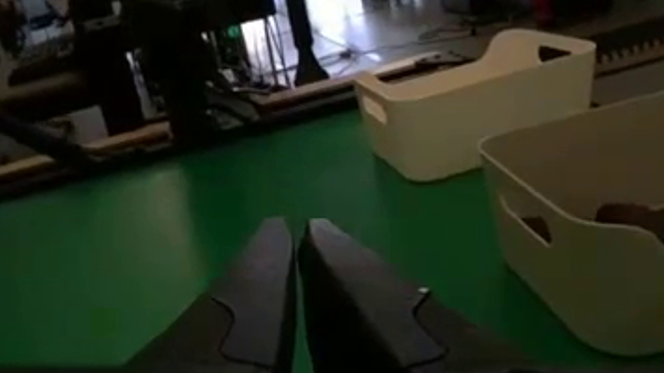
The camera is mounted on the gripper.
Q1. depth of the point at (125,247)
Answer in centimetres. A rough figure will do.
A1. roughly 54 cm

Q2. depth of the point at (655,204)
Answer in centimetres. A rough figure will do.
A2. roughly 45 cm

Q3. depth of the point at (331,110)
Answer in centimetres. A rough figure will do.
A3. roughly 78 cm

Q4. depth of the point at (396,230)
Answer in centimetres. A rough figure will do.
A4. roughly 49 cm

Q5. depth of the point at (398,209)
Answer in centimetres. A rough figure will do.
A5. roughly 52 cm

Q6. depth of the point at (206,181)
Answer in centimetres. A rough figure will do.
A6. roughly 65 cm

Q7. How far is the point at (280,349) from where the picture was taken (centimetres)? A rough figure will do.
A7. roughly 6 cm

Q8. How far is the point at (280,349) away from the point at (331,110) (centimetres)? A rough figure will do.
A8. roughly 72 cm

